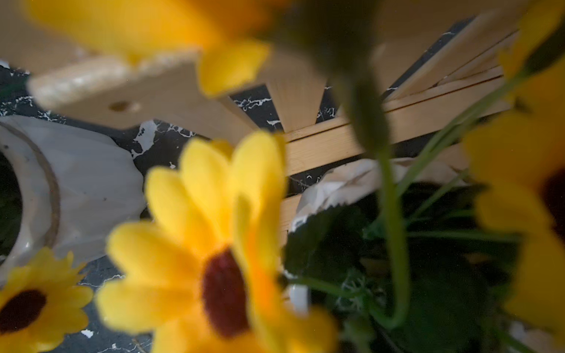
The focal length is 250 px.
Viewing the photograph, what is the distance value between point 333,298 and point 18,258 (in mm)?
145

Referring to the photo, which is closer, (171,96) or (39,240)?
(171,96)

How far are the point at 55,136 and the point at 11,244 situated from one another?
56 millimetres

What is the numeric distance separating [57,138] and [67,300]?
3.71 inches

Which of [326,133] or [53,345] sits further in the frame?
[326,133]

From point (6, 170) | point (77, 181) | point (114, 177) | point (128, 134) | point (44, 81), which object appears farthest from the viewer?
point (128, 134)

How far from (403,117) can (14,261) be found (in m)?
0.22

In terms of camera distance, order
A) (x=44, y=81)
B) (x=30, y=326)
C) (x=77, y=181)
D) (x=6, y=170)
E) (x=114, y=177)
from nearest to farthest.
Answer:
1. (x=44, y=81)
2. (x=30, y=326)
3. (x=6, y=170)
4. (x=77, y=181)
5. (x=114, y=177)

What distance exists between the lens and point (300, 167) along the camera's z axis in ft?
0.54

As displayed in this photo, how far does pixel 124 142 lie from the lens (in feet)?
0.64

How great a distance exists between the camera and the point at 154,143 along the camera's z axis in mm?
193

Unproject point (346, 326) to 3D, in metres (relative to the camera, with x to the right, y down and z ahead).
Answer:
(0.020, 0.043, 0.074)

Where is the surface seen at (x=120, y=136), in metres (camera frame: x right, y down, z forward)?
(-0.123, -0.028, 0.195)

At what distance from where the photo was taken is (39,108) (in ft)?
0.66

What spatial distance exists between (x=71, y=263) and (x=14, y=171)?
2.54 inches

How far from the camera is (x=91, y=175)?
149mm

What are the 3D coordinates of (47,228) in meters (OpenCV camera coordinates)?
(-0.114, 0.024, 0.125)

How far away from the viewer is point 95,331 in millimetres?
202

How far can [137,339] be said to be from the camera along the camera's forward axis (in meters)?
0.20

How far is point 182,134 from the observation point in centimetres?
19.1

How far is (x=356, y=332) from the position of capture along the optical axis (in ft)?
0.23

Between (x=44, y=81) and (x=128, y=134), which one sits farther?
(x=128, y=134)
